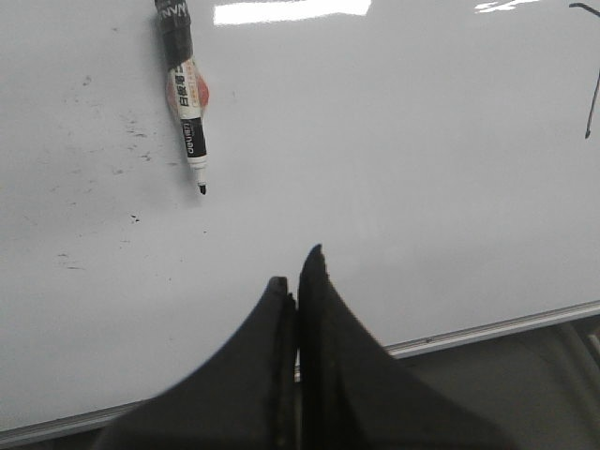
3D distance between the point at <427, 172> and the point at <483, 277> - 0.131 m
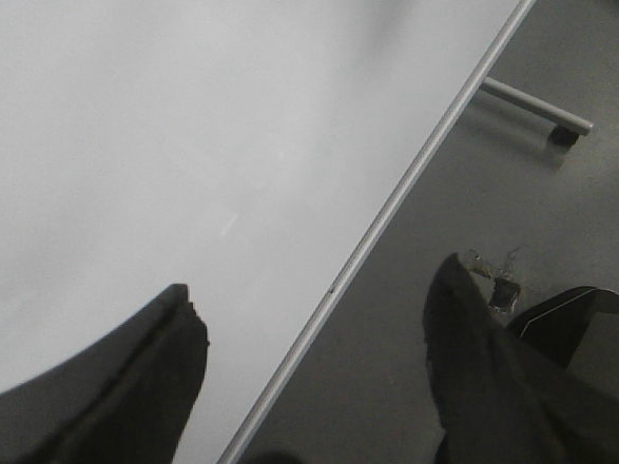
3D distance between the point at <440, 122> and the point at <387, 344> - 0.690 m
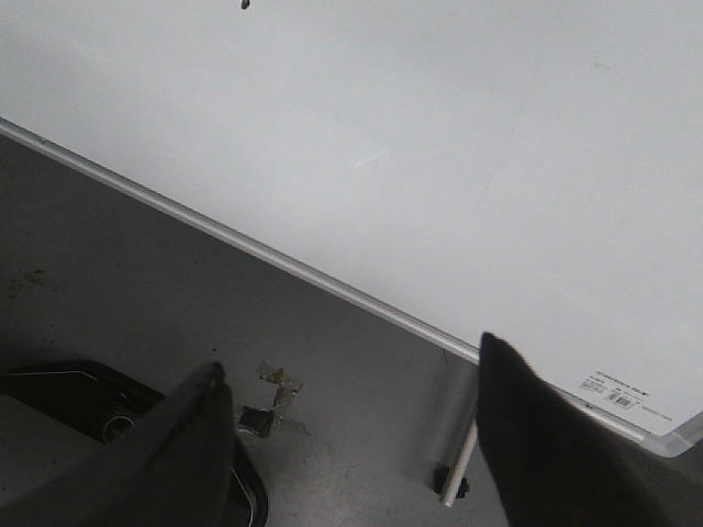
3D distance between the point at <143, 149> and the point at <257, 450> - 0.768 m
